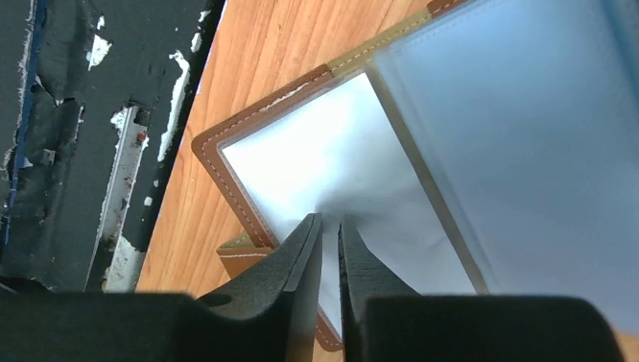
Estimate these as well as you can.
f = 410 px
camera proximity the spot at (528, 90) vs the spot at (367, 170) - The spot at (528, 90)
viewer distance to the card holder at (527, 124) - 129 millimetres
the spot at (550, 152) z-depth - 130 millimetres
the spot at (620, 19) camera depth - 112 millimetres
